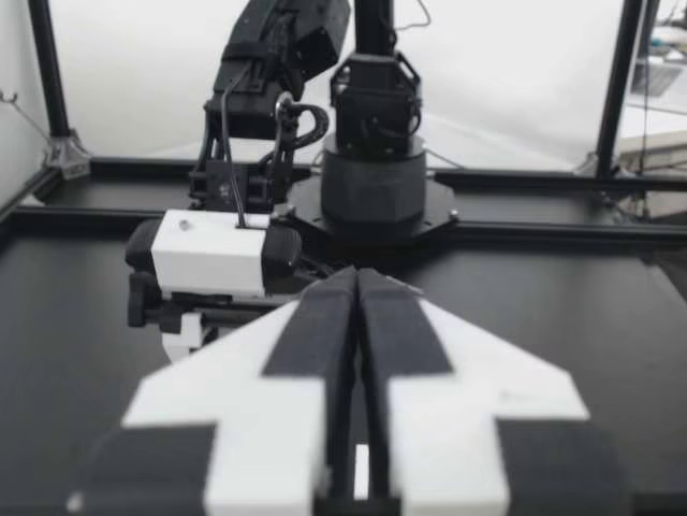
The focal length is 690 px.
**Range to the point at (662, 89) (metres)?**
1.278

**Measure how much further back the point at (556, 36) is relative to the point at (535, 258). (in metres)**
0.156

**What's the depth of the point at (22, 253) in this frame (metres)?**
0.737

